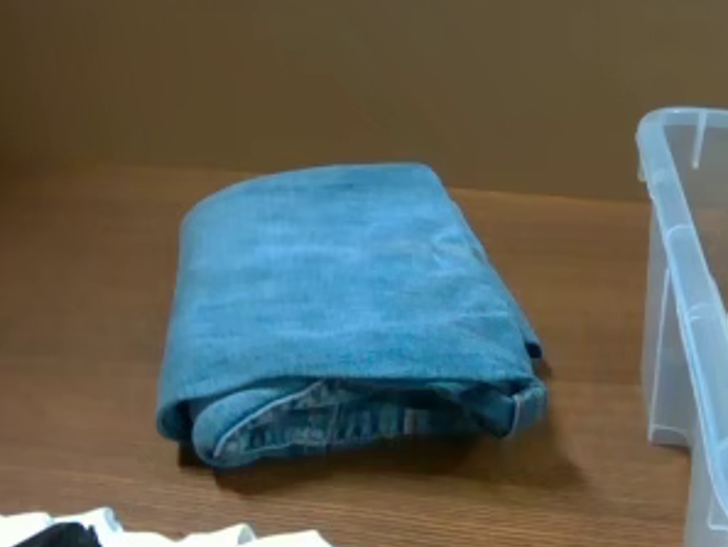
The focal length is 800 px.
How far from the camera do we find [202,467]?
0.361 metres

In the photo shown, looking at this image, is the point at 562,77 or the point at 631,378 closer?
the point at 631,378

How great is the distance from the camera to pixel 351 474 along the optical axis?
0.352 metres

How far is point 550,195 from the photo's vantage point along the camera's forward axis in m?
0.605

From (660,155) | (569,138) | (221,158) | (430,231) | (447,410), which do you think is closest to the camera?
(660,155)

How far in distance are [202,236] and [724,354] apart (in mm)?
335

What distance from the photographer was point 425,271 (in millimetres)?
419

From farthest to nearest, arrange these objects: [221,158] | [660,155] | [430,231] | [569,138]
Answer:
[221,158], [569,138], [430,231], [660,155]

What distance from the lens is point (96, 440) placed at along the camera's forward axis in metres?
0.382

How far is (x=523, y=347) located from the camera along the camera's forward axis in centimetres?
36.0

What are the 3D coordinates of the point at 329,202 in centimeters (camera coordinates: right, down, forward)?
(-1.9, -4.2, 48.7)

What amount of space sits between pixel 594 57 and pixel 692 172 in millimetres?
215

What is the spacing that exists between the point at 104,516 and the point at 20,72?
459 millimetres

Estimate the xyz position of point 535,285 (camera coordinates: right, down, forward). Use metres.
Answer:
(0.107, 0.008, 0.487)

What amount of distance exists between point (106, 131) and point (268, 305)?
0.349 metres

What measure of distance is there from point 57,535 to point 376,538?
0.240 meters

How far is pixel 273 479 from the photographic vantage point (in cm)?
35.2

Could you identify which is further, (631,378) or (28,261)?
(28,261)

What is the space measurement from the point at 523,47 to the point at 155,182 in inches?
11.73

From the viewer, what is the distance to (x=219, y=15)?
604 mm

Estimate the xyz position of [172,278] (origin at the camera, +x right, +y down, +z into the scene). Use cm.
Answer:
(-11.4, 0.3, 51.2)

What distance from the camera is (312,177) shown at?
51.3 cm

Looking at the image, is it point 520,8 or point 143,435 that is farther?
point 520,8
